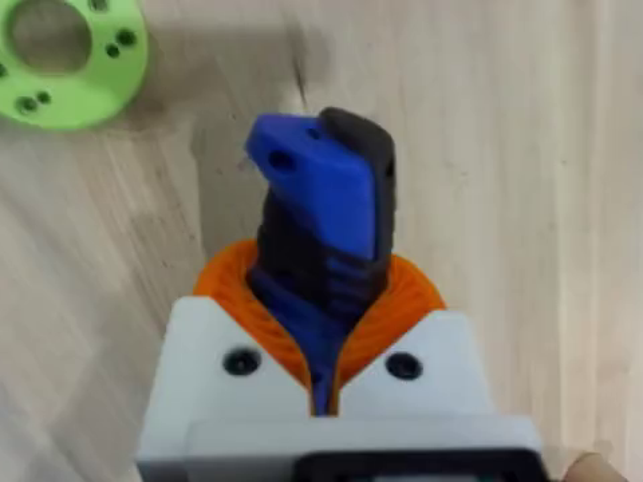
What distance is the spot at pixel (638,354) from the camera at?

54.5 centimetres.

please estimate depth for the spot at pixel (232,125)

29.0 centimetres.

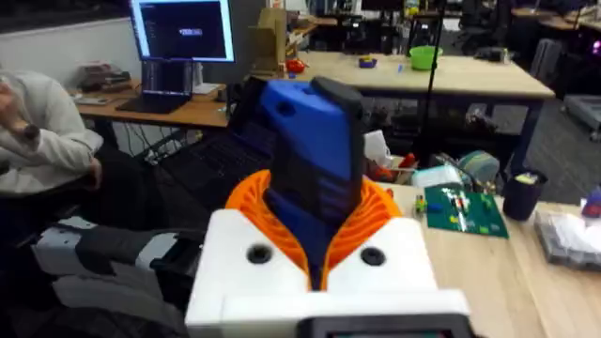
What distance is the spot at pixel (12,153) from the camera at?

123.4 centimetres.

please estimate depth for the spot at pixel (115,82)

218.1 centimetres.

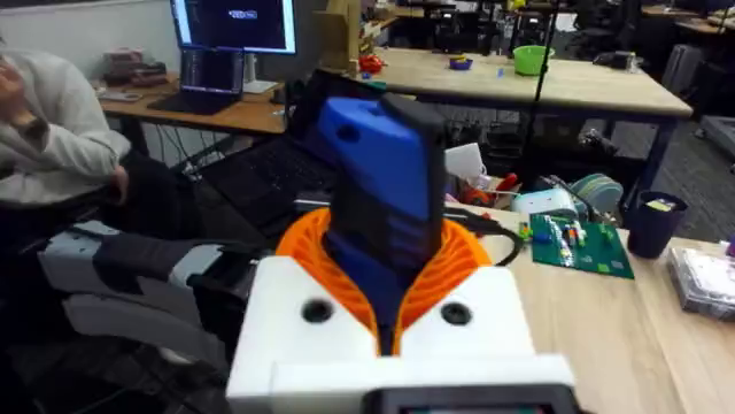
What distance is the spot at pixel (206,108) from the camera at?

176.1 centimetres.

please estimate depth for the spot at pixel (132,377)

152.9 centimetres.

